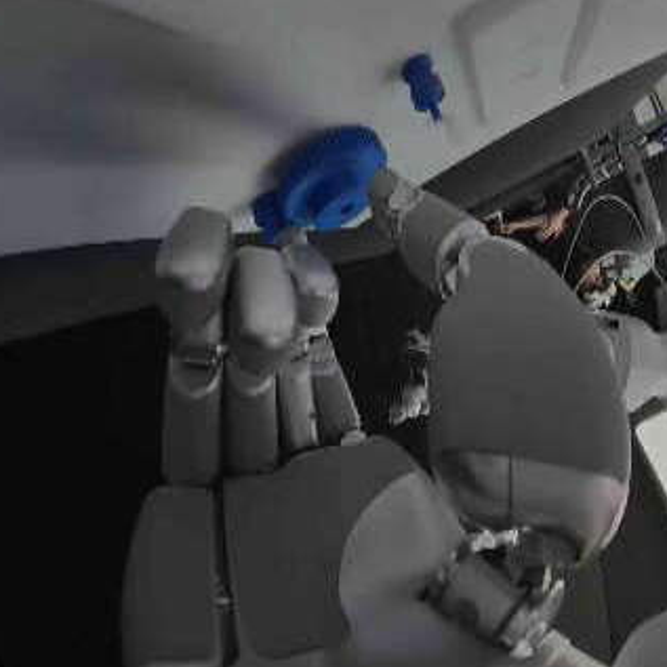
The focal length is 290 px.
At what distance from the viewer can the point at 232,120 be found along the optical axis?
0.288 ft

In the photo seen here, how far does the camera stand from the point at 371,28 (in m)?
0.066

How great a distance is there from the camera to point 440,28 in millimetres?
71

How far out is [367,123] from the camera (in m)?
0.122

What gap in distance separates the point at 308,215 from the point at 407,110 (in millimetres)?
69

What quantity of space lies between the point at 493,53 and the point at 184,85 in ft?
0.386

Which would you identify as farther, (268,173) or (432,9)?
(268,173)

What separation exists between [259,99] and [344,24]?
3.6 cm

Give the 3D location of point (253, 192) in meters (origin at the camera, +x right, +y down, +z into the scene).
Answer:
(-0.046, -0.061, 0.147)

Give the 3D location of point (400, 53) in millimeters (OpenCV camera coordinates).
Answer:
(23, -82, 81)

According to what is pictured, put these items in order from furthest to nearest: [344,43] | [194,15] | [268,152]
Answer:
[268,152] → [344,43] → [194,15]

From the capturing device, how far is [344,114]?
109 mm

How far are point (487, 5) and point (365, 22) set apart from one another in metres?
0.047

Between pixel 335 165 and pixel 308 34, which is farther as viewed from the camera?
pixel 335 165

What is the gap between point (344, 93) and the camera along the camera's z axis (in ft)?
0.314

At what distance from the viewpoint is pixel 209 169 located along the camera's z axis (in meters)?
0.110

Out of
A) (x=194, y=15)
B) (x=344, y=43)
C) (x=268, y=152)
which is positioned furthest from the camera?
(x=268, y=152)

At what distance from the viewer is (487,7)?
0.200 feet

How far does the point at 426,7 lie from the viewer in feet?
0.200

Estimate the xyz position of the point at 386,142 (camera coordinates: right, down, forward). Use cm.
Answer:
(3.0, -8.9, 14.7)

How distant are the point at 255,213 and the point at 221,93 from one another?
0.082 m

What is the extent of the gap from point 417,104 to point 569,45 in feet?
0.323

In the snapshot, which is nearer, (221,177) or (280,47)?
(280,47)
